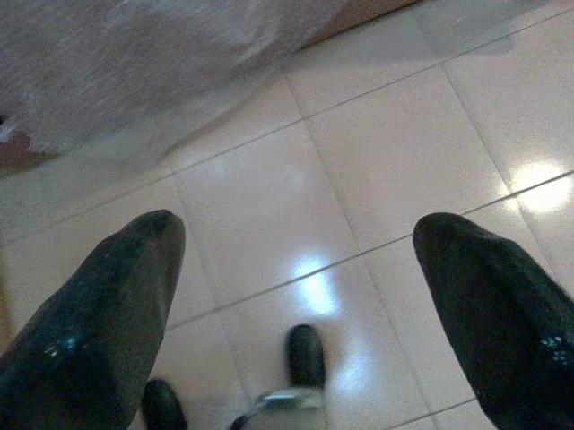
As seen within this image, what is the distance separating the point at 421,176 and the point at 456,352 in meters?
0.642

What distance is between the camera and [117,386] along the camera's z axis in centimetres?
6.4

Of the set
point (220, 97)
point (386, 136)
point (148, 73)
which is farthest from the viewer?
point (386, 136)

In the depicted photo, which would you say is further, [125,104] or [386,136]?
[386,136]

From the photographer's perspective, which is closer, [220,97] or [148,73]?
[148,73]

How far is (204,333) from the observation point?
0.686 metres

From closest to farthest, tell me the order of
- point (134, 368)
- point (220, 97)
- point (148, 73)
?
point (134, 368), point (148, 73), point (220, 97)

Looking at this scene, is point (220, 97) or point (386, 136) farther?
point (386, 136)

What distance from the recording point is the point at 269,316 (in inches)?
26.51

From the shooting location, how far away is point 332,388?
0.627m

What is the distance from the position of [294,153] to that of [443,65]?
349 mm

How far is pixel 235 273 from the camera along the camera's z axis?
0.700 metres

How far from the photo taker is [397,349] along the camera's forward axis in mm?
622

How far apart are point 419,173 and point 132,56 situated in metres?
0.520

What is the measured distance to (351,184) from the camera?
69.8 cm

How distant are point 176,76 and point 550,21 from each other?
0.727m

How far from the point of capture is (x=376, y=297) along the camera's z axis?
64.8 centimetres

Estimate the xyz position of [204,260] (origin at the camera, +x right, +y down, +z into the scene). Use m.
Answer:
(-0.164, 0.098, 0.717)

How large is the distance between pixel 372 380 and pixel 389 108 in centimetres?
51.3

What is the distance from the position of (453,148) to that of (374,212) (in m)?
0.197

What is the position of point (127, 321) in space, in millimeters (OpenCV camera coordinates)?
(-29, 20, 66)

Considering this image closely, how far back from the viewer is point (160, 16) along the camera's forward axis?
41.0 cm

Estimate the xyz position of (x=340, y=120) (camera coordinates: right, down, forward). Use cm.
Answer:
(11.1, -18.5, 72.8)
